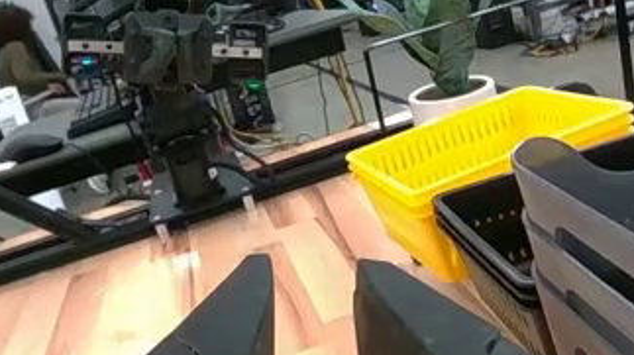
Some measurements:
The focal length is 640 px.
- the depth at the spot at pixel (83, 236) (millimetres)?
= 755
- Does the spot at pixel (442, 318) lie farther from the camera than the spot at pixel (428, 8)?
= nope
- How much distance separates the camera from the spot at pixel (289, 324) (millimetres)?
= 496
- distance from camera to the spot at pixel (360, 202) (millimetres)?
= 692
